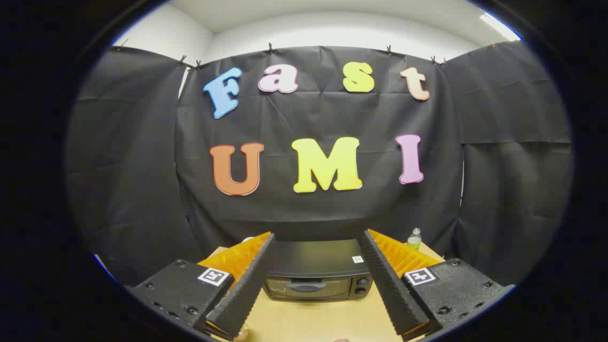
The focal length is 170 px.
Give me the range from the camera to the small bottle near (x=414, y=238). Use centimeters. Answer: Approx. 53.6 centimeters.
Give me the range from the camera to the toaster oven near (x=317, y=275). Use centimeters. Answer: Approx. 40.0 centimeters.
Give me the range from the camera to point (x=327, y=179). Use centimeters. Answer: Approx. 86.1 centimeters.
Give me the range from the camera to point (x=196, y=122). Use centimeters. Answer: Approx. 87.4 centimeters.
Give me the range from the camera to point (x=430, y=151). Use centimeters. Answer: Approx. 81.7 centimeters.
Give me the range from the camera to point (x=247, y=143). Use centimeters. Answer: Approx. 87.7 centimeters.
